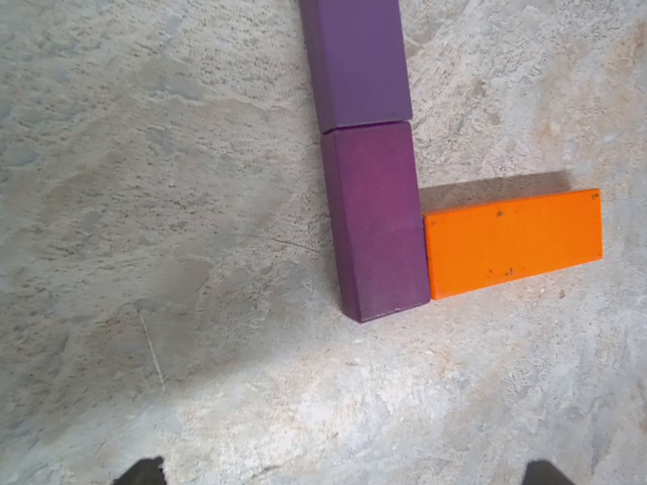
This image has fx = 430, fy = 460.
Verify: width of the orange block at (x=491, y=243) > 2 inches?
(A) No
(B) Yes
(A)
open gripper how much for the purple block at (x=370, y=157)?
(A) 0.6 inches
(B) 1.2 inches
(B)
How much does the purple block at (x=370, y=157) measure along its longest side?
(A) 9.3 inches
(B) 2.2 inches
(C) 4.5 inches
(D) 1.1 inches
(B)
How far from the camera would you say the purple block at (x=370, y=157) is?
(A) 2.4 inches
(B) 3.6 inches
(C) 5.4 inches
(C)
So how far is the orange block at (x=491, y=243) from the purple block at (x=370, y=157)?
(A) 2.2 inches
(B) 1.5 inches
(A)
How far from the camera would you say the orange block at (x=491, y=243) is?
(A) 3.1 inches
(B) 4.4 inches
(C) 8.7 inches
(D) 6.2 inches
(D)
